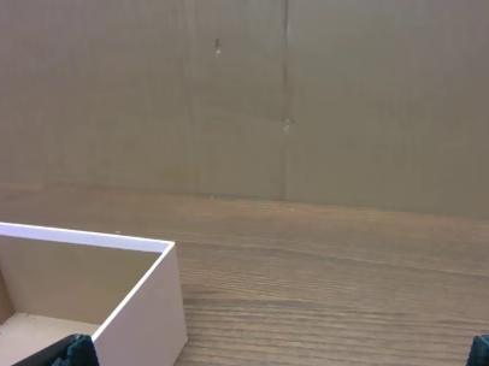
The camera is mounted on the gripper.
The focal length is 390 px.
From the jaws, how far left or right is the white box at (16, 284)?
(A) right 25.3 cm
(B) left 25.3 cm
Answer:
B
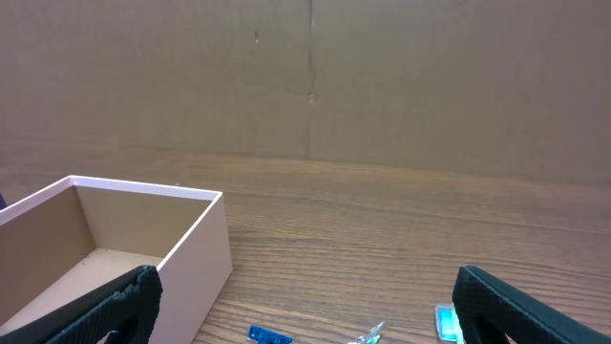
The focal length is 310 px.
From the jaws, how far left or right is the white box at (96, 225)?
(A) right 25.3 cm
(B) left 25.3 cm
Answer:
B
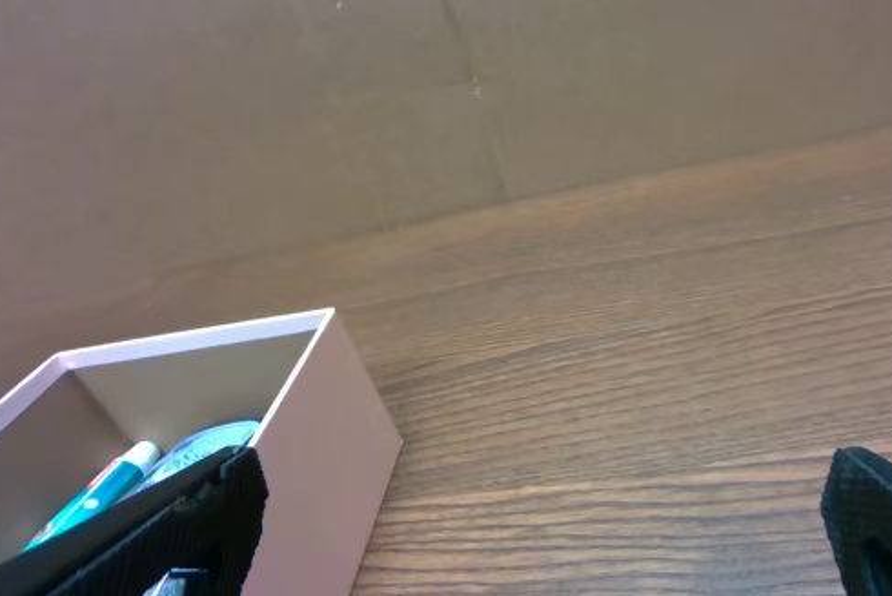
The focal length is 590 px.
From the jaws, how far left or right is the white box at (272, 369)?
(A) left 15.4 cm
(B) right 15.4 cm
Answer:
A
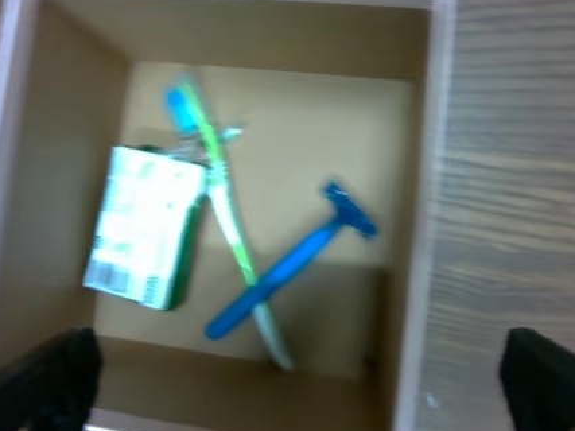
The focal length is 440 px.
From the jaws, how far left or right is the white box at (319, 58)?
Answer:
right 1.4 cm
